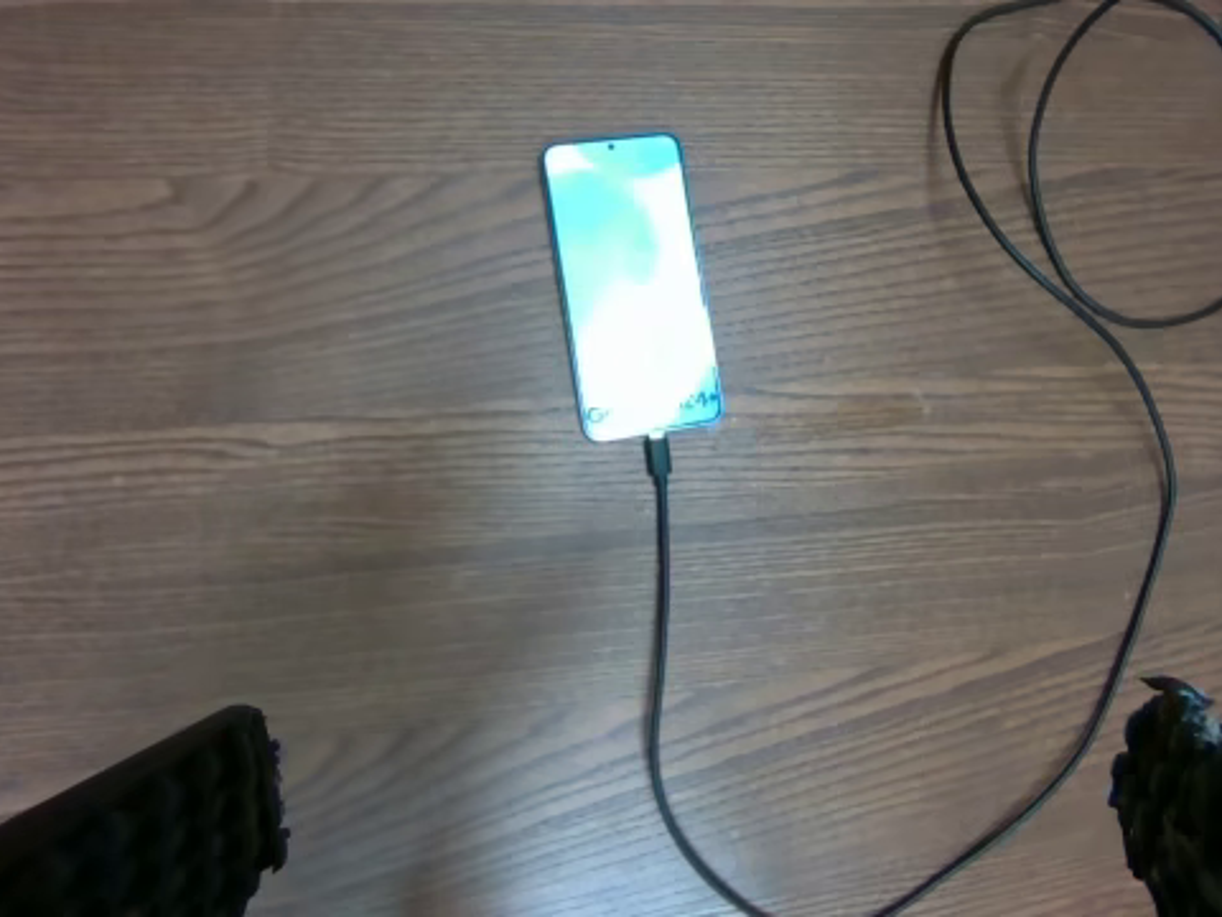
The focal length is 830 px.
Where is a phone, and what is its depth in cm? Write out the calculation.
Position in the image: (614, 179)
Edge pixels: (610, 138), (654, 430)
Span in pixels = sqrt((654 - 610)**2 + (430 - 138)**2) = 295 px
True span ~ 15.7 cm
Distance = focal length * true span / span in pixels = 830 * 15.7 / 295 = 44.2 cm
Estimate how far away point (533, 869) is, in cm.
43.7
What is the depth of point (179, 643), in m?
0.404
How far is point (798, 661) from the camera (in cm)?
46.5
